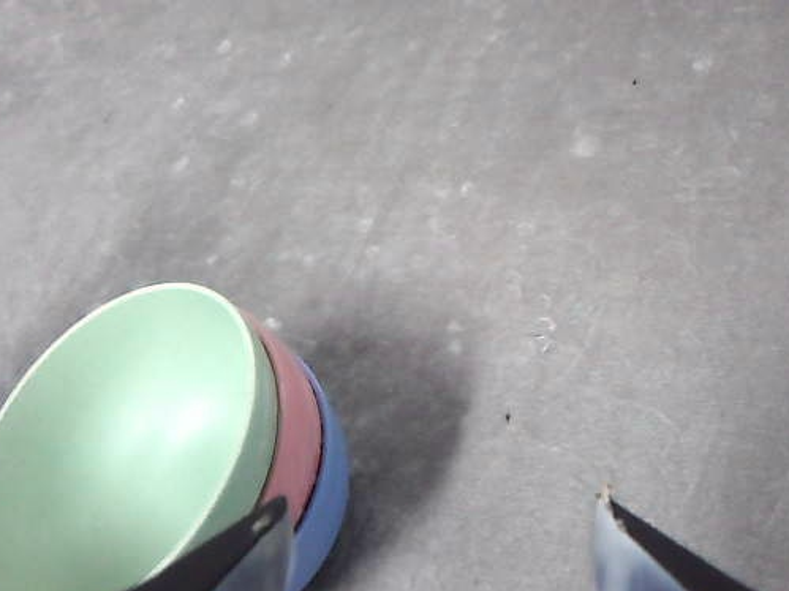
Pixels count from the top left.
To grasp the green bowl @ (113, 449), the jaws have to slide left.
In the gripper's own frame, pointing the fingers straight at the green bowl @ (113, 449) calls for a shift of 6.4 in to the left and 3.5 in down.
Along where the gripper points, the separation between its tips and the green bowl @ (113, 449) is 7.9 in.
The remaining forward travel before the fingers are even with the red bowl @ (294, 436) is 5.4 in.
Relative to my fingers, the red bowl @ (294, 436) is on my left.
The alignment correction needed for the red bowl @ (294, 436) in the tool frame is 2.3 in to the left and 2.0 in down.
